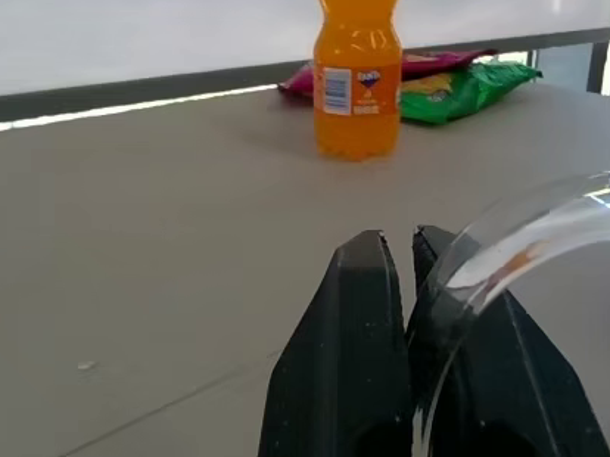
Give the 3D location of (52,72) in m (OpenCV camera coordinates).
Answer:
(-0.269, -0.166, 0.621)

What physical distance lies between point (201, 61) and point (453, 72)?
1.073 ft

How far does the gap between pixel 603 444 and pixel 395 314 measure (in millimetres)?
26

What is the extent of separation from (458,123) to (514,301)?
18.67 inches

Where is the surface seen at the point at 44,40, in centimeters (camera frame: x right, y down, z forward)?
(-27.2, -19.8, 61.0)

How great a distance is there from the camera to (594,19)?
124.0cm

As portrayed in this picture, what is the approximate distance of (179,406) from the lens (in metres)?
0.190

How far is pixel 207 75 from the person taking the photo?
2.348 feet

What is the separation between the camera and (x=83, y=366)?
0.690ft

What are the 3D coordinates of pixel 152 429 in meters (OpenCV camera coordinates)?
(-0.046, 0.061, 0.180)

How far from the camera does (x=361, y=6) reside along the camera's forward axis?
382 mm

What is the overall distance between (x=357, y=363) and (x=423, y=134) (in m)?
0.440

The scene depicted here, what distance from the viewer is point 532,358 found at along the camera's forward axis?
0.066 m

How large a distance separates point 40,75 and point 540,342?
2.137ft

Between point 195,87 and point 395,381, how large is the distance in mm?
687

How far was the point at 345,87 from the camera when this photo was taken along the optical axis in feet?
1.310

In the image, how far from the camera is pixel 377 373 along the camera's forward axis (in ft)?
0.205

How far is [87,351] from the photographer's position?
218mm
